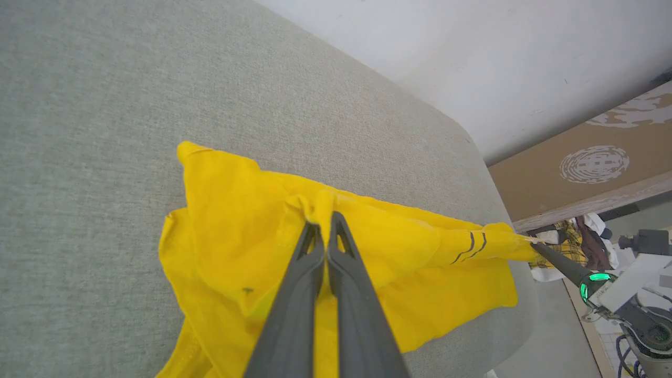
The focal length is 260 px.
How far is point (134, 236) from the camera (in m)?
0.14
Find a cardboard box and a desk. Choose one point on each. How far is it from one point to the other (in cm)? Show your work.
Cardboard box: pixel (577, 174), depth ~ 83.9 cm
Desk: pixel (104, 104), depth ~ 15.7 cm
Gap across the image ~ 96.1 cm
Depth gap = 83.9 - 15.7 = 68.2 cm
Straight-line distance = sqrt(gap across the image**2 + depth gap**2) = sqrt(96.1**2 + 68.2**2) = 117.8 cm
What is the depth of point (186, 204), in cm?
16.1
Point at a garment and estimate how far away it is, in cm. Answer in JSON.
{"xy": [226, 210], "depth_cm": 15.1}
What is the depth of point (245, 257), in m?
0.14
